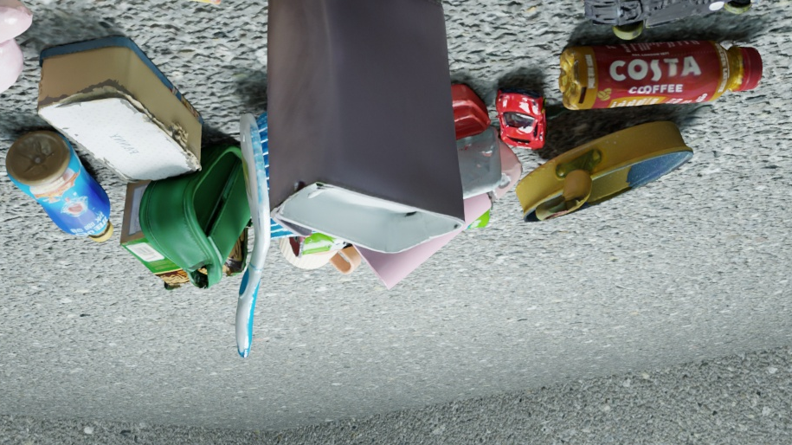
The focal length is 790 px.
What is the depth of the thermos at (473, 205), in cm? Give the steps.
Edge pixels: (372, 269), (518, 158)
Real span across the line of sight ~ 19.9 cm
Apparent span = sqrt((518 - 372)**2 + (269 - 158)**2) = 183 px
Distance = focal length * real span / apparent span = 790 * 19.9 / 183 = 85.9 cm
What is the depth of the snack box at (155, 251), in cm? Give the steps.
Edge pixels: (122, 216), (245, 267)
Real span across the line of sight ~ 15.1 cm
Apparent span = sqrt((245 - 122)**2 + (267 - 216)**2) = 133 px
Distance = focal length * real span / apparent span = 790 * 15.1 / 133 = 89.7 cm
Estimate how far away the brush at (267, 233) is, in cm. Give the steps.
Edge pixels: (255, 115), (248, 354)
Real span across the line of sight ~ 24.6 cm
Apparent span = sqrt((255 - 248)**2 + (354 - 115)**2) = 239 px
Distance = focal length * real span / apparent span = 790 * 24.6 / 239 = 81.3 cm
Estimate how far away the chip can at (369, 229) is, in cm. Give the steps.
Edge pixels: (273, 214), (488, 207)
Real span across the line of sight ~ 25.0 cm
Apparent span = sqrt((488 - 273)**2 + (214 - 207)**2) = 215 px
Distance = focal length * real span / apparent span = 790 * 25.0 / 215 = 91.9 cm
